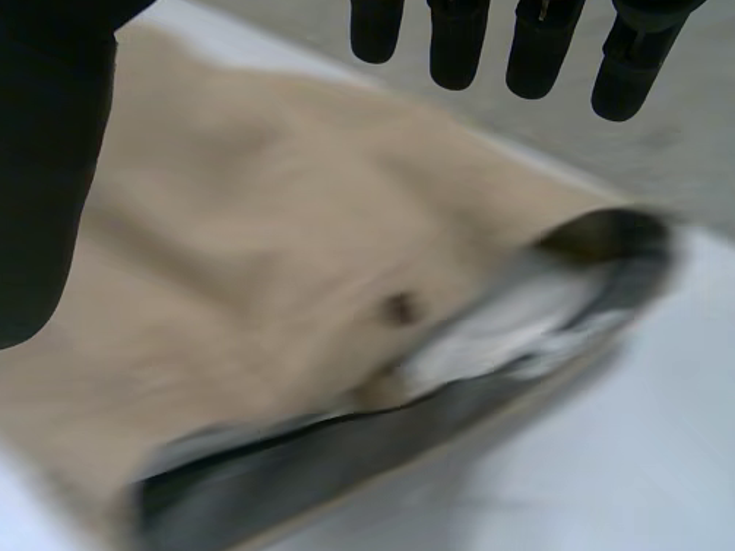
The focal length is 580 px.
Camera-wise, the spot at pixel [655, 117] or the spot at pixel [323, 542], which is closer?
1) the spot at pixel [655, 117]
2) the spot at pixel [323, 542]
2)
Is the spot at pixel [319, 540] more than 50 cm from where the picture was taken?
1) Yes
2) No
2)
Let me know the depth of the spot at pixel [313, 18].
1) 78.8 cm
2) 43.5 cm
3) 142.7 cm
1)
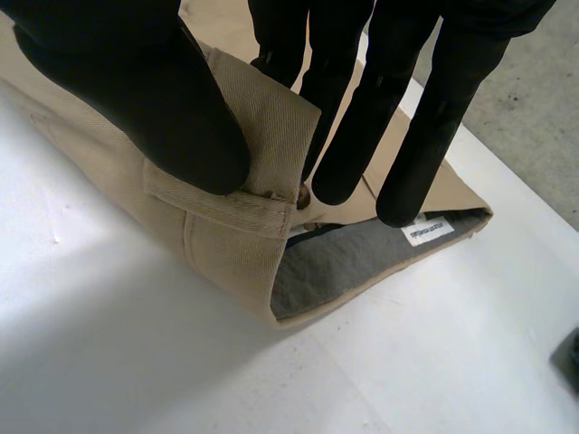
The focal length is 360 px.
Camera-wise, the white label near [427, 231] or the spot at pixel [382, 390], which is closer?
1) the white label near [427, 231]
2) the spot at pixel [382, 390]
2)
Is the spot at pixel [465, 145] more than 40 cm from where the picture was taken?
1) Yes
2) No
1)
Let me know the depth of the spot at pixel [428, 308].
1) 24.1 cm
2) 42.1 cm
1)
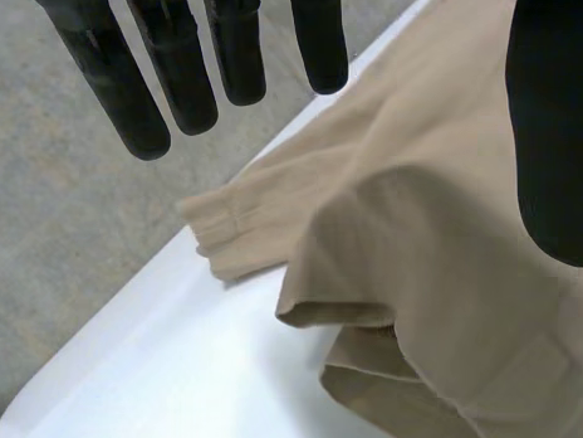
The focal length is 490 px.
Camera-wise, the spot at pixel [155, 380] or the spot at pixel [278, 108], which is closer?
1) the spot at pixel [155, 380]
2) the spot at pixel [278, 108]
1)
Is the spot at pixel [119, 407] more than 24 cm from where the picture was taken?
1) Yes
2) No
1)
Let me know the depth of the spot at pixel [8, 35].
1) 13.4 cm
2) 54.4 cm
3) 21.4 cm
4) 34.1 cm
2)
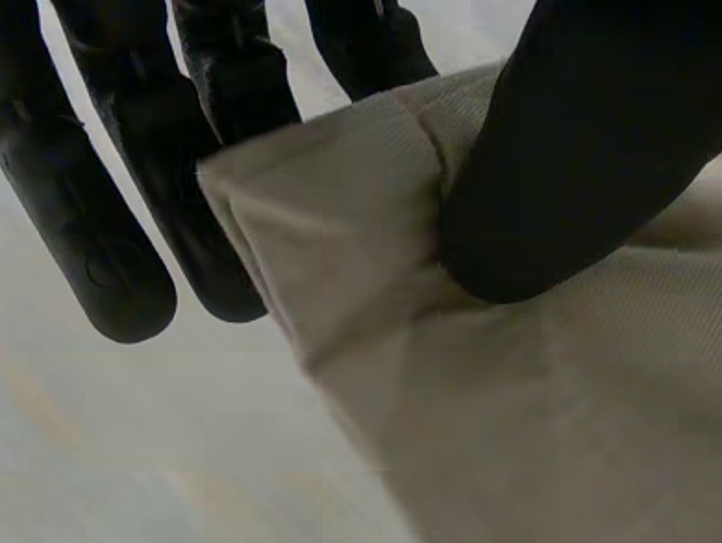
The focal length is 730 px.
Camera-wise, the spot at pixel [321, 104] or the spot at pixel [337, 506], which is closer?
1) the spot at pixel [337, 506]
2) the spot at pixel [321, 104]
1)
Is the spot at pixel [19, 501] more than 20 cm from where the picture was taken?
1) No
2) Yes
2)
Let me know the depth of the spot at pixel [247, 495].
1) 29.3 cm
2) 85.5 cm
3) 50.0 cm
3)
